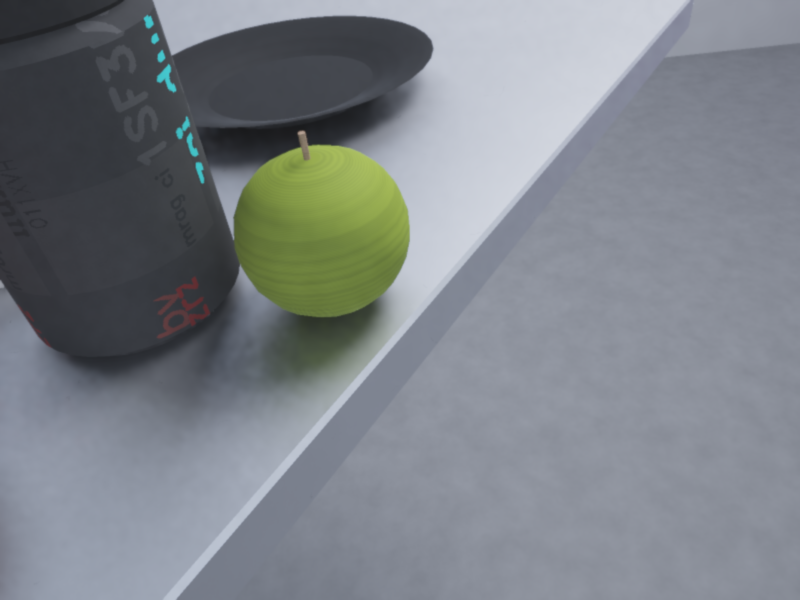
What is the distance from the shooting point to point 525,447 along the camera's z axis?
1.28 m

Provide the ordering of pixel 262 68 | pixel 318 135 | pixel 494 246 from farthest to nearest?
pixel 262 68 > pixel 318 135 > pixel 494 246

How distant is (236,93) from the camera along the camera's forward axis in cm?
44.6

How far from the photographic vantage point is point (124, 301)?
22.7cm

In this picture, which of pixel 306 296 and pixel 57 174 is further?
pixel 306 296

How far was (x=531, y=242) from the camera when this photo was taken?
5.988 feet

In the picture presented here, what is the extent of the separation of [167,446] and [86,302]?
61mm

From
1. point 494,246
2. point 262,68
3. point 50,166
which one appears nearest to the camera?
point 50,166

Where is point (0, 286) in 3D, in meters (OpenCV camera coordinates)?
(-0.189, -0.006, 0.292)

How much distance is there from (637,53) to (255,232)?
13.57 inches

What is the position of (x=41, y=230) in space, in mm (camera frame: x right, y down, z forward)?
(-118, -23, 203)

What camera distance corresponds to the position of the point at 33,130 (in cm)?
18.3

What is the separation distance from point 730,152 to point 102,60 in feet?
7.57

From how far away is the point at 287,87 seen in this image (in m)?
0.45

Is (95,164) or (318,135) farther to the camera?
(318,135)

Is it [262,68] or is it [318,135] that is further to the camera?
[262,68]

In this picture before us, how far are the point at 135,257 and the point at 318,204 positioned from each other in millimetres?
69

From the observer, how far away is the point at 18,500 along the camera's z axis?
201 millimetres

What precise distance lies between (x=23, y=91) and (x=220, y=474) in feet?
0.42

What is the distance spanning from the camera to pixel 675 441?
49.49 inches

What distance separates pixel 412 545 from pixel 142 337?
3.333 feet

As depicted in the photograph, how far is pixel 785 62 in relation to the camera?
2.61m

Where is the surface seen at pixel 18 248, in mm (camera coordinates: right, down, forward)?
(-129, -17, 208)
